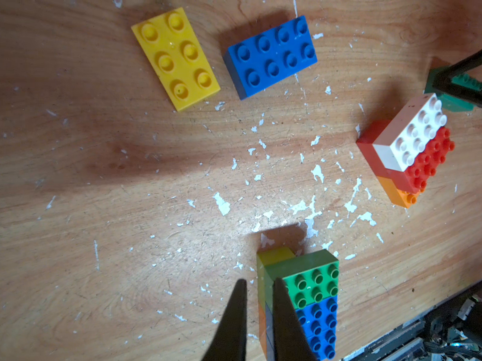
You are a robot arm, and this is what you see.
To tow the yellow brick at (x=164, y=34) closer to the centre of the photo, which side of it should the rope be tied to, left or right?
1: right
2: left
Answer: 1
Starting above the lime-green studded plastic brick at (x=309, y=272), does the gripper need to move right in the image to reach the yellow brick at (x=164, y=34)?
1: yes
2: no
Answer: 2
